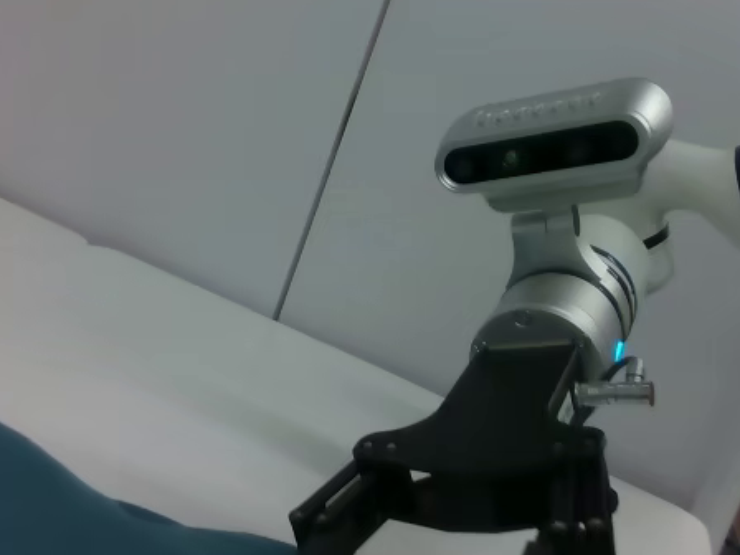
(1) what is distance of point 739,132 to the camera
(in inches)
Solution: about 32.1 inches
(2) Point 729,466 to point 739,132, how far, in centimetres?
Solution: about 27.2 centimetres
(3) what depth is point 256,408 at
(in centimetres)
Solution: about 67.7 centimetres
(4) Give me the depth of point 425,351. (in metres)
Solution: about 0.896 metres
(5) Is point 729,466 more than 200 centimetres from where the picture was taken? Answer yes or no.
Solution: no
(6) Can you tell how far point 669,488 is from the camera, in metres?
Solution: about 0.859 metres
